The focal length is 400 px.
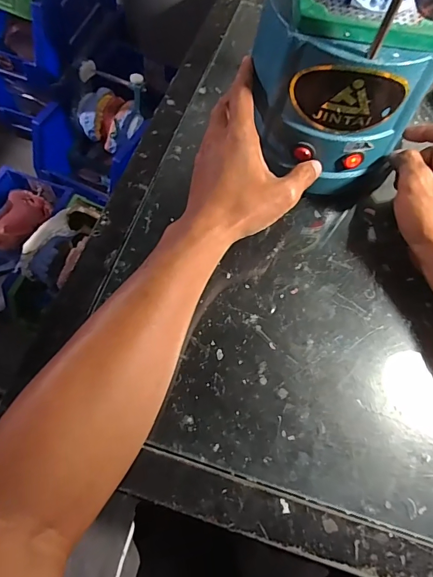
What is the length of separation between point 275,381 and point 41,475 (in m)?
0.178

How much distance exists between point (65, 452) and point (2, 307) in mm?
280

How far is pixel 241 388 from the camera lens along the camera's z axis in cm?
32.3

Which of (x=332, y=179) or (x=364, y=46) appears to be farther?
(x=332, y=179)

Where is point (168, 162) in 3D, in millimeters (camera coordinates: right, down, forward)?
(-50, -130, 407)

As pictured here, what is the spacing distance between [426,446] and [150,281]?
0.804 ft

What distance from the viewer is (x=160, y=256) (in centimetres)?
29.1

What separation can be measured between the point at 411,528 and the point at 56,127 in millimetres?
566

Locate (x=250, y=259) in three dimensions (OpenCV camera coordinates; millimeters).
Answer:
(32, -28, 371)

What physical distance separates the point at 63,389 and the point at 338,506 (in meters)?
0.210

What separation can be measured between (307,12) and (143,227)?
0.707 feet

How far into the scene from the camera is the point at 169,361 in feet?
0.936

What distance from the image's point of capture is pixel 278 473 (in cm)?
30.3

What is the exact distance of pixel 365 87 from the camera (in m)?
0.296

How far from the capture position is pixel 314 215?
398 mm

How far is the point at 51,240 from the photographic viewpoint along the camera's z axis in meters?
0.424

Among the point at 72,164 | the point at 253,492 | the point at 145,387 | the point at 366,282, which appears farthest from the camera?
the point at 72,164

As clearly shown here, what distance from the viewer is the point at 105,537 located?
0.947 meters

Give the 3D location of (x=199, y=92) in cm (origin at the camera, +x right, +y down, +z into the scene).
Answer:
(-2.0, -22.5, 44.9)

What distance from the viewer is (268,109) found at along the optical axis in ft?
1.128

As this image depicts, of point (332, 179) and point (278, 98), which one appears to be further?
point (332, 179)

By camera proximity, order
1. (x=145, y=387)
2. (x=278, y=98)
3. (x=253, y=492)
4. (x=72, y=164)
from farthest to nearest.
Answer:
(x=72, y=164) > (x=278, y=98) > (x=253, y=492) > (x=145, y=387)

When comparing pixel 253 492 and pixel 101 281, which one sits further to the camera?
pixel 101 281
